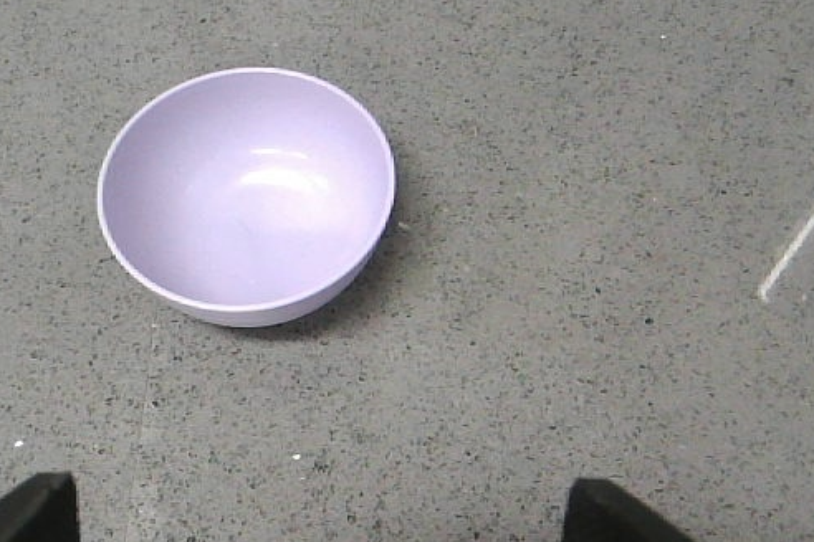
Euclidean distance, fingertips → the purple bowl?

The gap from the gripper tips to the purple bowl is around 32.0 cm.

